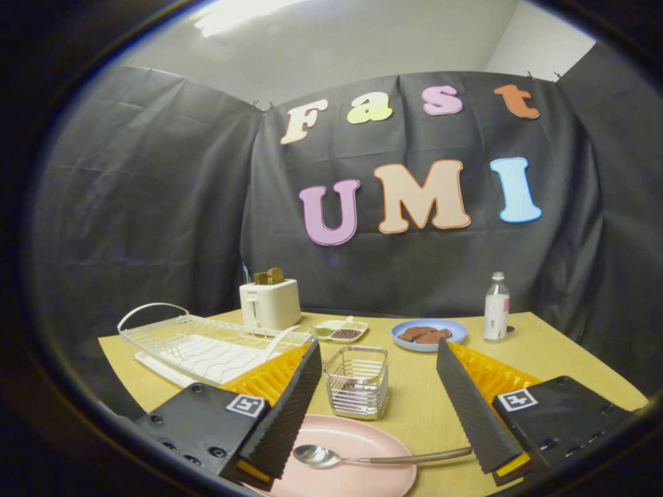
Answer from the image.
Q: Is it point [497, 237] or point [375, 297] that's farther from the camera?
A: point [375, 297]
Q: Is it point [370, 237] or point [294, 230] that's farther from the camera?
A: point [294, 230]
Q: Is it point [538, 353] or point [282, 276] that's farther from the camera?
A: point [282, 276]
